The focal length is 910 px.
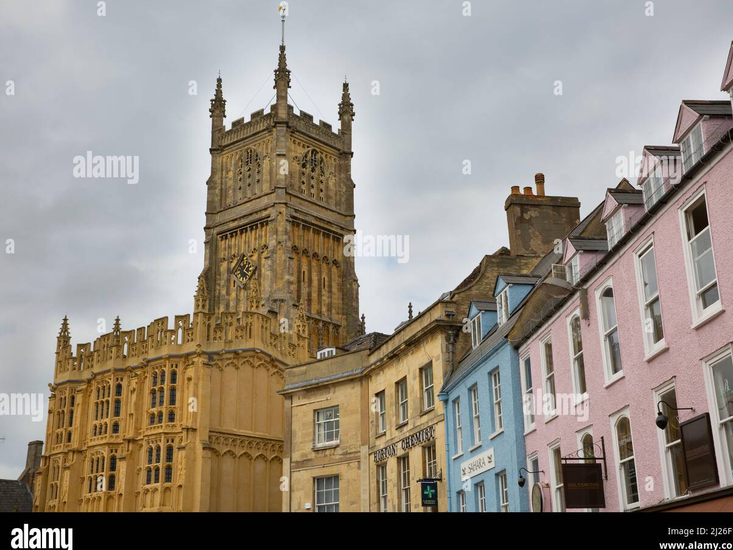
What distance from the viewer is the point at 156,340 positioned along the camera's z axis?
1871 inches

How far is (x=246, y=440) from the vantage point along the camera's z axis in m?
46.0

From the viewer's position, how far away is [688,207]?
15.5m

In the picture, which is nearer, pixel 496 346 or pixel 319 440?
pixel 496 346

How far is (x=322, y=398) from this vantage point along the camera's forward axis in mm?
34987

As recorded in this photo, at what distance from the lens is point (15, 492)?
62254 millimetres

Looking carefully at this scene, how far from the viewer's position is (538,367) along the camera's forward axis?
22.1 m

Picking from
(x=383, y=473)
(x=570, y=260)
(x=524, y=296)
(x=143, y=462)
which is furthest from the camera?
(x=143, y=462)

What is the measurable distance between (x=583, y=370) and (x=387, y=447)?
485 inches

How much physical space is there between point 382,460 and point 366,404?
8.01 ft

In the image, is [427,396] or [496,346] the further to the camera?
[427,396]

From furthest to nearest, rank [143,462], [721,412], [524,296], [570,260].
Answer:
[143,462], [524,296], [570,260], [721,412]

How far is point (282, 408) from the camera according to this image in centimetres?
4820

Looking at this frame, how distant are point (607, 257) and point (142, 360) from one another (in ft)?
110

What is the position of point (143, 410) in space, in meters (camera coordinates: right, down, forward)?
(-11.36, 6.90, 46.65)

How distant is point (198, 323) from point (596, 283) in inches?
1193

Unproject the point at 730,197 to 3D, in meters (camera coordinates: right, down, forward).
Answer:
(5.69, -1.21, 14.17)

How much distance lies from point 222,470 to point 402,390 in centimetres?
1698

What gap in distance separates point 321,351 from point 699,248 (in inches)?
1418

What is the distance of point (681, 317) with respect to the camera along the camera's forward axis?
15529 millimetres

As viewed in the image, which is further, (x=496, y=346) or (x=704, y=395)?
(x=496, y=346)

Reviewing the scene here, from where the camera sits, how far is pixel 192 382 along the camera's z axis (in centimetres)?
4531

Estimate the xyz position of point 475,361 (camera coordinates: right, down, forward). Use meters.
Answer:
(3.02, 2.40, 25.27)
